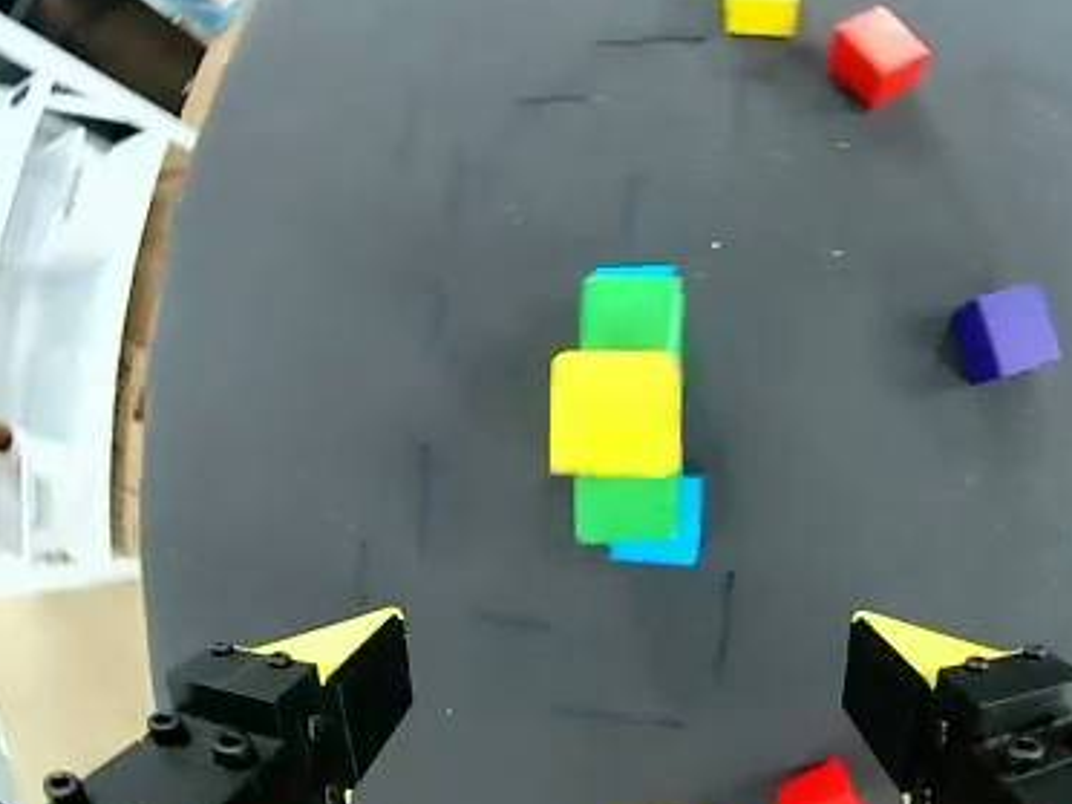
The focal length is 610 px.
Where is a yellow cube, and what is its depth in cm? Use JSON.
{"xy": [612, 399], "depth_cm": 15.1}
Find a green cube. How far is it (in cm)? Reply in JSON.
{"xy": [618, 508], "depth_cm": 17.6}
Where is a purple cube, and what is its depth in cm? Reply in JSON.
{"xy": [1004, 329], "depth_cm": 18.7}
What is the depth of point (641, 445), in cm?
14.9
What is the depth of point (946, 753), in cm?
6.5
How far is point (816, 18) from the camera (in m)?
0.241
